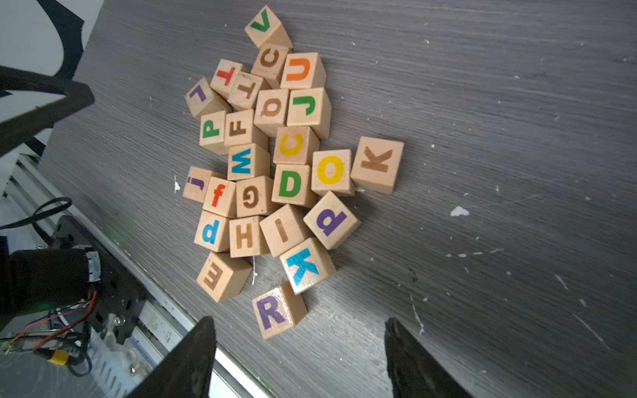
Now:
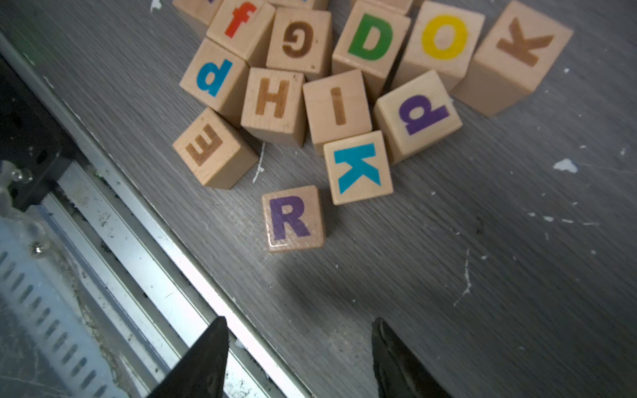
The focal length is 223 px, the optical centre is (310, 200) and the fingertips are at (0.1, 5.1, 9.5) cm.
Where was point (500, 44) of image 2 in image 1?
[363, 164]
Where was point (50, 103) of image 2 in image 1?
[130, 266]
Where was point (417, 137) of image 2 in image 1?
[332, 236]
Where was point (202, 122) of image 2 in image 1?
[209, 262]
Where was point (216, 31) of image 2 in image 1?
[207, 205]
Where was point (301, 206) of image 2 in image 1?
[275, 302]
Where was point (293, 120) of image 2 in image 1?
[258, 246]
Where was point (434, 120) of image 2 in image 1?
[338, 222]
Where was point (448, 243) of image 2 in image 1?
[395, 295]
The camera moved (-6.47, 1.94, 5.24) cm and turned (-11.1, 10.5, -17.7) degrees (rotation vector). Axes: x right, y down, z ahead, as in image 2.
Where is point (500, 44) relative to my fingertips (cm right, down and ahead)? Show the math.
Same point in image 1: (363, 164)
Lens distortion: small
Without the rotation = (363, 164) rotated by (11.1, -10.5, 17.7) degrees = (338, 132)
Disparity in x = 338 - 500 = -162 px
Pixels from centre = 338 - 310 = 28 px
Depth = (focal length * move right - pixels from centre * move ahead) / disparity = (223 * (-6.47) - 28 * 5.24) / (-162) = (-1442.81 - 146.72) / (-162) = -1589.53 / (-162) = 9.8 cm
Right of the camera ≈ 8.4 cm
Down from the camera ≈ -6.4 cm
From the fingertips = (right, down, depth) - fingertips = (8.4, -6.4, 9.8) - (0.1, 5.1, 9.5) = (8.3, -11.5, 0.3) cm
Between the fingers? no
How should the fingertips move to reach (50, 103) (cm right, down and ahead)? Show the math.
Same point in image 1: (130, 266)
Lens distortion: small, but non-square pixels can throw off triangulation
Depth by eye ≈ 17.2 cm
Right of the camera ≈ -20.1 cm
Down from the camera ≈ -7.0 cm
From the fingertips = (right, down, depth) - fingertips = (-20.1, -7.0, 17.2) - (0.1, 5.1, 9.5) = (-20.2, -12.1, 7.7) cm
Between the fingers? no
